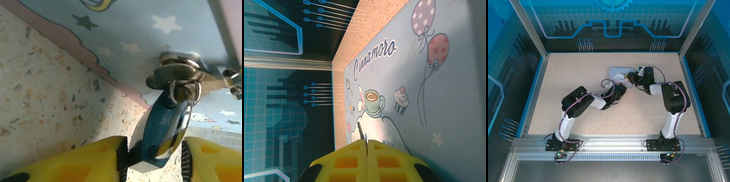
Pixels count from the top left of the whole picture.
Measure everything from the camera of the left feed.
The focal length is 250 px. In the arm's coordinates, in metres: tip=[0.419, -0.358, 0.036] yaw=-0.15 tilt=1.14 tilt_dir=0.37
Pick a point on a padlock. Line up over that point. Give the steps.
Padlock: pixel (161, 130)
Spot straight below the gripper: (104, 138)
Gap right in the picture ≈ -0.012 m (measured parallel to the ground, though from here the point appears right of the landing spot)
Gap up in the picture ≈ 0.011 m
Picture right, in the arm's axes = (cos(yaw), sin(yaw)) = (cos(-0.15), sin(-0.15)) = (0.989, -0.149)
Picture up, in the arm's axes = (-sin(yaw), cos(yaw)) = (0.149, 0.989)
Move = gap right × picture right + gap up × picture up = -0.012 × (0.989, -0.149) + 0.011 × (0.149, 0.989) = (-0.010, 0.013) m
Goal = tip + move = (0.419, -0.358) + (-0.010, 0.013) = (0.409, -0.345) m
Length of the move = √((-0.010)² + 0.013²) = 0.016 m
Lined up already (within 0.02 m)? 0.016 < 0.02, so yes
